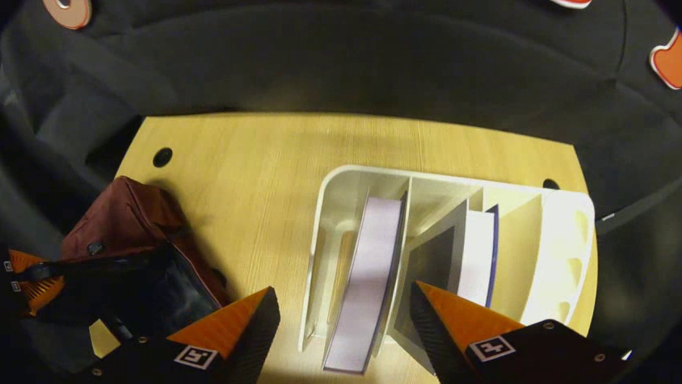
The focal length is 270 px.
depth of the bookshelf @ 436,197
Measure in m. Use a full sentence.

The scene depth at the bookshelf @ 436,197 is 0.269 m.

Distance of pixel 326,124 from the lens? Measure in m. Use a full sentence.

As far as I can tell, pixel 326,124 is 0.481 m from the camera.

Any idea how far the schoolbag @ 124,213 is from the bookshelf @ 436,197? Measure in m. Use a full sentence.

Going straight from the schoolbag @ 124,213 to the bookshelf @ 436,197 covers 0.457 m.

depth of the schoolbag @ 124,213
Measure in m. Use a full sentence.

The picture puts the schoolbag @ 124,213 at a depth of 0.303 m.

Does pixel 391,24 sit beyond the 0.1 m mark from the camera?

Yes.

Checking: how far is pixel 325,62 from my camera right now? Measure in m. Use a full sentence.

The picture puts pixel 325,62 at a depth of 0.272 m.

